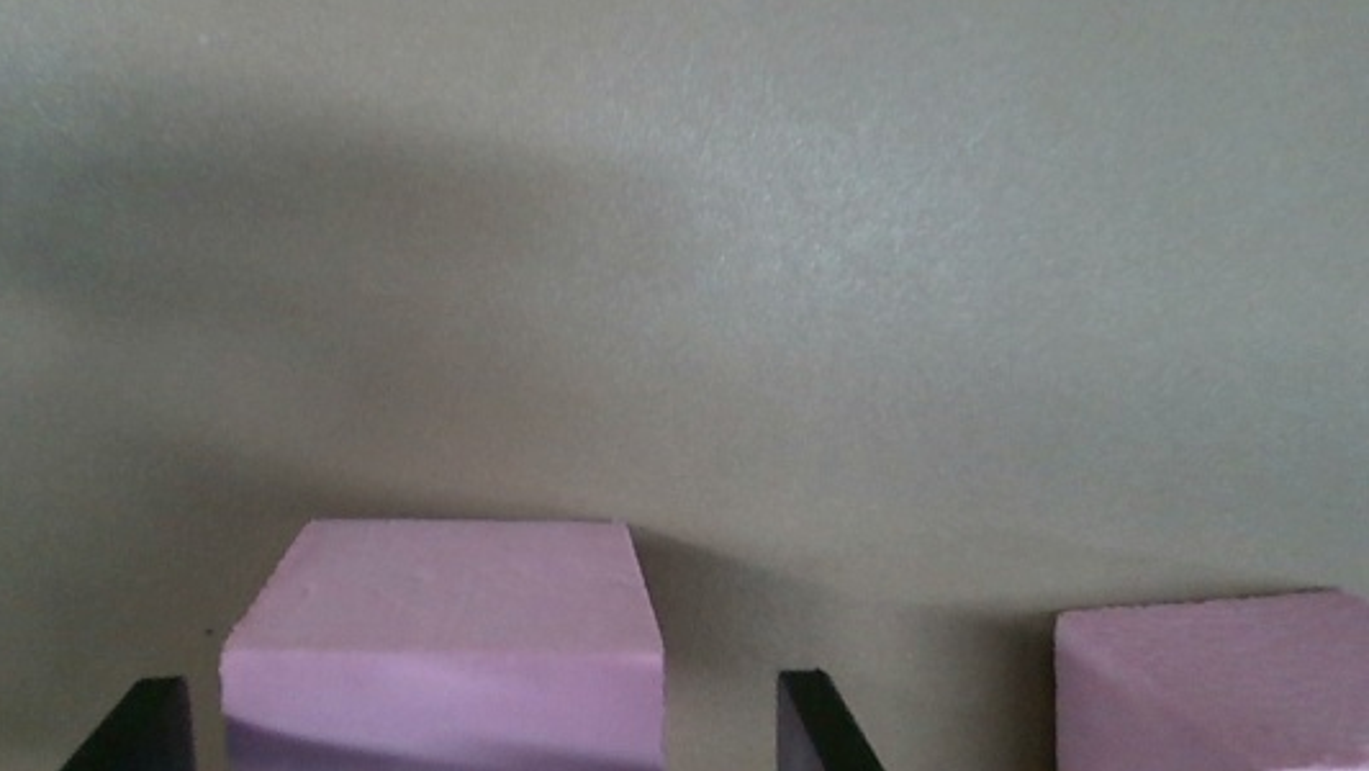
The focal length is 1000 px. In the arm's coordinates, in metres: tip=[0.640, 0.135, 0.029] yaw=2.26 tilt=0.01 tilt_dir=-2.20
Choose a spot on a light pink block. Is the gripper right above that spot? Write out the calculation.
Light pink block: at (445, 720)
Spot straight below the gripper: (488, 687)
Gap right in the picture ≈ -0.004 m
Gap up in the picture ≈ 0.008 m, ignoring height (the point only appears below the landing spot because of the viewpoint)
Picture right, in the arm's axes = (cos(yaw), sin(yaw)) = (cos(2.26), sin(2.26)) = (-0.636, 0.772)
Picture up, in the arm's axes = (-sin(yaw), cos(yaw)) = (-0.772, -0.636)
Move = gap right × picture right + gap up × picture up = -0.004 × (-0.636, 0.772) + 0.008 × (-0.772, -0.636) = (-0.004, -0.008) m
Goal = tip + move = (0.640, 0.135) + (-0.004, -0.008) = (0.636, 0.127) m
Length of the move = √((-0.004)² + (-0.008)²) = 0.009 m
Lined up (within 0.02 m)? 0.009 < 0.02, so yes
